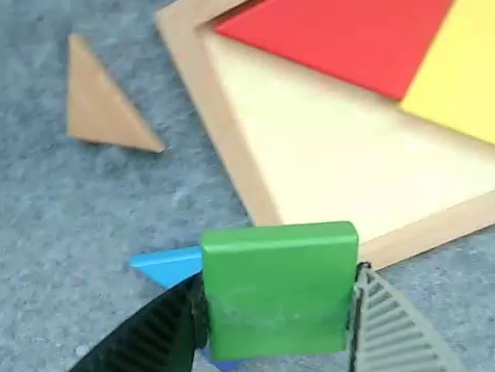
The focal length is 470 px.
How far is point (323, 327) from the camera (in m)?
0.129
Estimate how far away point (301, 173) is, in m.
0.178
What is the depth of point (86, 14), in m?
0.158
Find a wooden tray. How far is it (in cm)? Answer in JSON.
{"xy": [215, 125], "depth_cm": 16.4}
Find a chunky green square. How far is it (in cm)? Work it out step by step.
Pixel: (279, 290)
Opposite edges: (204, 295), (353, 286)
Size in pixels = √((353 - 204)² + (295 - 286)²) = 149 px
Physical size ≈ 3.9 cm
Distance = focal length · physical size / size in pixels = 470 · 3.9 / 149 = 12.3 cm
